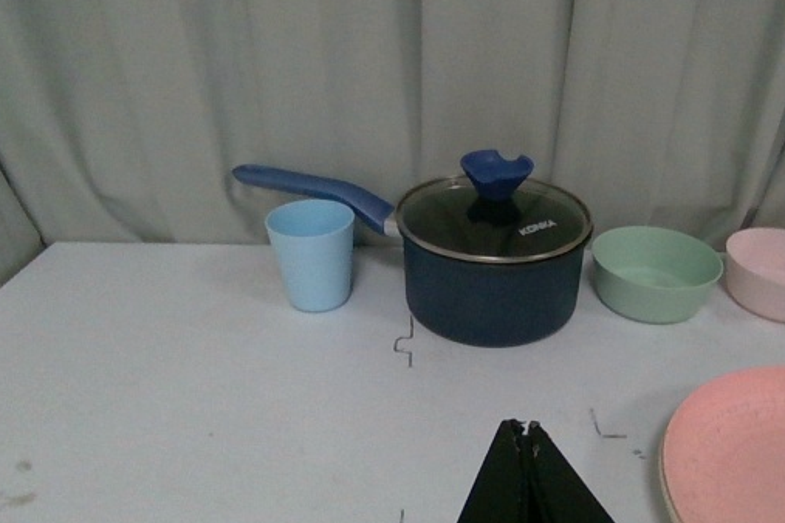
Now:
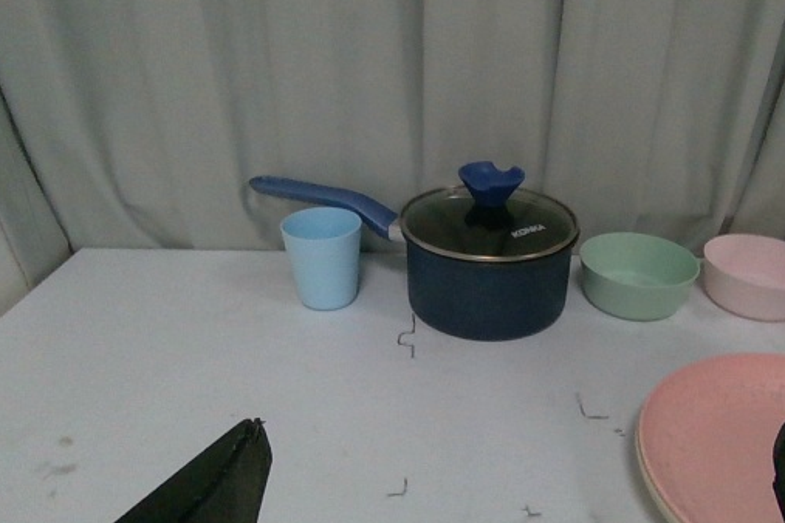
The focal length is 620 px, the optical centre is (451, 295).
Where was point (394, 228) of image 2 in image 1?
[389, 222]
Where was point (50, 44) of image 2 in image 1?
[6, 18]
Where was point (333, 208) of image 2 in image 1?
[324, 200]
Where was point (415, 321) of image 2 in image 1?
[413, 324]
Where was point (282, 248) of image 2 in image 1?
[269, 243]
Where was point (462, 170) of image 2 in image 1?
[464, 160]
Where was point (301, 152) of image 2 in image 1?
[288, 139]
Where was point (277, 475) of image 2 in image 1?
[259, 507]
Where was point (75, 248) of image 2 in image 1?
[47, 241]
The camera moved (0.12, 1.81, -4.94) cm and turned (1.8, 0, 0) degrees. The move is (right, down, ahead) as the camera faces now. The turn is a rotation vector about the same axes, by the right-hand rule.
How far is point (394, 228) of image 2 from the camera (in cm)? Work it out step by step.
In image 1: (389, 222)
Lens distortion: small
With the camera's turn undone = (389, 222) rotated by (-1.8, 0, 0) degrees = (389, 242)
Disparity in y = 242 − 228 = 14 px
Pixels from centre = 242 − 295 = -53 px
Depth = (focal length × move down − pixels from centre × move ahead) / disparity = (620 × 1.81 − (-53) × (-4.94)) / 14 = (1122.2 − 261.82) / 14 = 860.38 / 14 = 61.5 cm
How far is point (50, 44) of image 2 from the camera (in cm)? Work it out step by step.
In image 1: (6, 18)
Lens distortion: small
With the camera's turn undone = (6, 18) rotated by (-1.8, 0, 0) degrees = (12, 41)
Disparity in x = 12 − 50 = -38 px
Pixels from centre = 12 − 451 = -439 px
Depth = (focal length × move right − pixels from centre × move ahead) / disparity = (620 × 0.12 − (-439) × (-4.94)) / (-38) = (74.4 − 2168.66) / (-38) = -2094.26 / (-38) = 55.1 cm
